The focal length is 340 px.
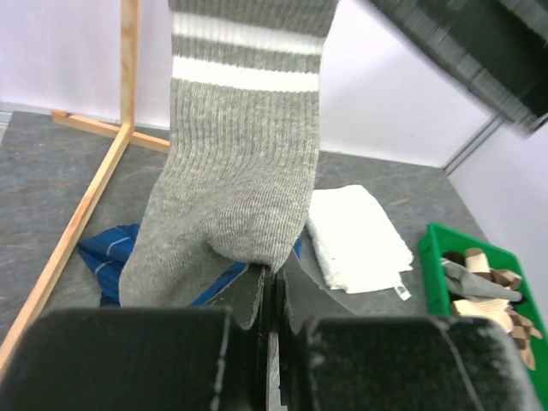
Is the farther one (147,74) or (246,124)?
(147,74)

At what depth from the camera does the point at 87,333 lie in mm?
32

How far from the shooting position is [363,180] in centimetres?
87.0

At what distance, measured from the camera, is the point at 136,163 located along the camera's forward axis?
2.122 feet

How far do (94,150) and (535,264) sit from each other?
1035 millimetres

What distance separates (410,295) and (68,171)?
2.262 feet

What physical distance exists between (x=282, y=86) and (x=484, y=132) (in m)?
1.02

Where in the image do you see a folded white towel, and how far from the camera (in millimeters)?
(355, 240), 669 millimeters

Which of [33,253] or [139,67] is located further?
[139,67]

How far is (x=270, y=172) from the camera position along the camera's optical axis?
0.451ft

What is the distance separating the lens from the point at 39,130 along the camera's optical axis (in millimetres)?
619

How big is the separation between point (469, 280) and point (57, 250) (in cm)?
69.7

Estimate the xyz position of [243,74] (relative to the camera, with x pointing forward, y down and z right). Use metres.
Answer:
(0.141, -0.056, -0.015)

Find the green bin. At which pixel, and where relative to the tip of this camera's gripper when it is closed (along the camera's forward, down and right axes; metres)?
(432, 257), offset (0.554, 0.087, 0.325)

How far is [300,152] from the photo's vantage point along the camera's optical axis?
0.14m

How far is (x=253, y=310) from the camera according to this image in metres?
0.08

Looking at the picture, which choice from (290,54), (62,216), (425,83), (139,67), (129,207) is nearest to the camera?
(290,54)

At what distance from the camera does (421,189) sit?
94.2cm

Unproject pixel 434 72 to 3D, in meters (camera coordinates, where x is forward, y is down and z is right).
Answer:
(0.782, -0.317, 0.365)
